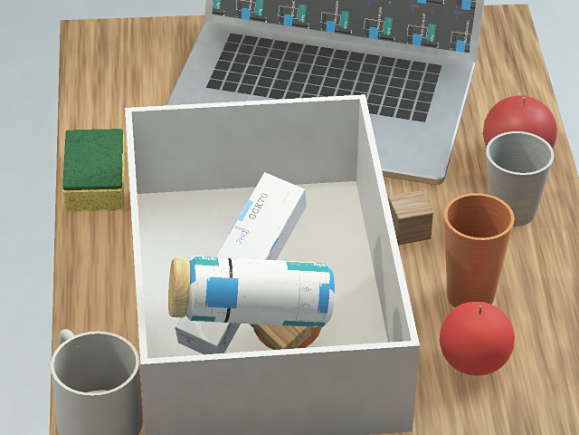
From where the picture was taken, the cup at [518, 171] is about 205 cm away.
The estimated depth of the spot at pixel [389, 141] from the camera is 212 cm.
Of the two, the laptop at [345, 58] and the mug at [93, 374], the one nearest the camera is the mug.
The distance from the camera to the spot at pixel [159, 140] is 201 cm.
